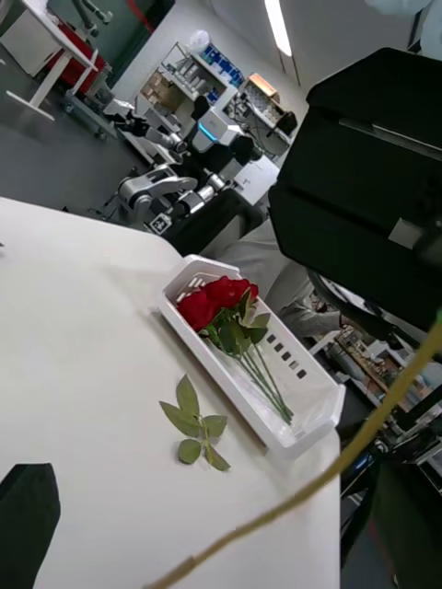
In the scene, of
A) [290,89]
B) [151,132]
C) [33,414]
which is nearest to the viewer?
[33,414]

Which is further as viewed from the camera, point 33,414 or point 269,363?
point 269,363

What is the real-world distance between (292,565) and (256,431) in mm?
177

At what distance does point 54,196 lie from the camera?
2.705 metres

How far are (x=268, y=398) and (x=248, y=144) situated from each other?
1.730m

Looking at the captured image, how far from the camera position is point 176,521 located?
34.6 centimetres

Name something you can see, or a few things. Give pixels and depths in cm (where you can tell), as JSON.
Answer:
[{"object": "red flowers", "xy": [215, 300], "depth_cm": 66.8}, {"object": "yellow-green stem", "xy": [305, 493]}]

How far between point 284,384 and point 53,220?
56.1cm

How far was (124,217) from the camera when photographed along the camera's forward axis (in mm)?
2199

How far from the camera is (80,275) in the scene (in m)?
0.551

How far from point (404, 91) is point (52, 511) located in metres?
0.158

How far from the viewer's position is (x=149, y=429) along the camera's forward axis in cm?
41.5

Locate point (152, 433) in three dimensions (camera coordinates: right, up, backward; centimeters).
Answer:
(-7.6, -16.0, -41.3)

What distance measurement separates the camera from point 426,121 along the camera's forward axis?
10.2cm

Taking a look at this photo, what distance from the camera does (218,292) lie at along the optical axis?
2.206 ft

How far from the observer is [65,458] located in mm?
310

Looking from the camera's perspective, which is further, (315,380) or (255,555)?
(315,380)

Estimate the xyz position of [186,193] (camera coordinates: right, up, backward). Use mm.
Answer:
(-189, 588, -2098)
